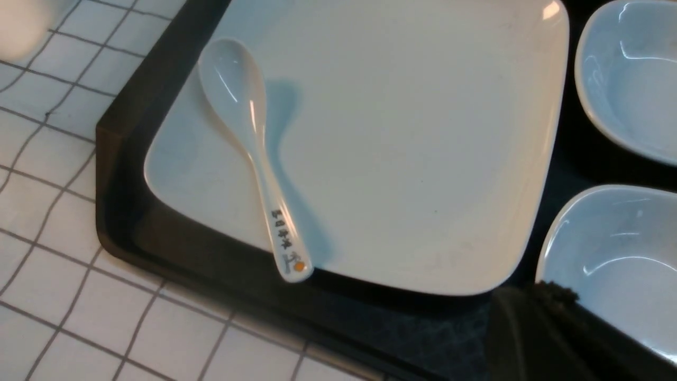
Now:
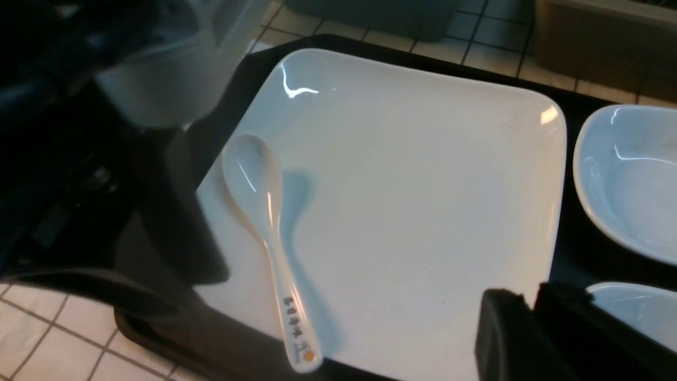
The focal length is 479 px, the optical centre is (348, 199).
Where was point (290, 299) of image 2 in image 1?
[277, 212]
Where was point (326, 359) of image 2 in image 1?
[316, 268]
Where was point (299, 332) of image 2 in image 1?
[288, 244]
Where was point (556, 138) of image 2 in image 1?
[558, 37]
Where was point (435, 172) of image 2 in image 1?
[428, 78]
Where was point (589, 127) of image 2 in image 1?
[594, 23]
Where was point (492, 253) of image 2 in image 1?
[486, 161]
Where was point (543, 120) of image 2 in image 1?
[545, 17]
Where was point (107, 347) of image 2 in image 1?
[92, 265]
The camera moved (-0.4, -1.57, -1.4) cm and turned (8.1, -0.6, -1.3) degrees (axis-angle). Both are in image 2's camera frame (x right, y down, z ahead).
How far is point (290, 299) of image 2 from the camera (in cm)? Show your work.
Match in image 1: (277, 212)
Lens distortion: small
Corrected for the turn = (277, 212) rotated by (-8.1, 0.6, 1.3) degrees = (280, 279)
Parallax in y = 279 - 299 = -20 px
Pixels from centre = 279 - 199 = 80 px
Depth = (focal length * move down - pixels from centre * move ahead) / parallax = (479 * (-1.57) - 80 * (-1.4)) / (-20) = (-752.03 - (-112)) / (-20) = -640.03 / (-20) = 32.0 cm
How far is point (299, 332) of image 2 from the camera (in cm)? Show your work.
Match in image 1: (288, 244)
Lens distortion: small
Corrected for the turn = (288, 244) rotated by (-8.1, 0.6, 1.3) degrees = (290, 312)
Parallax in y = 312 - 332 = -20 px
Pixels from centre = 312 - 199 = 113 px
Depth = (focal length * move down - pixels from centre * move ahead) / parallax = (479 * (-1.57) - 113 * (-1.4)) / (-20) = (-752.03 - (-158.2)) / (-20) = -593.83 / (-20) = 29.7 cm
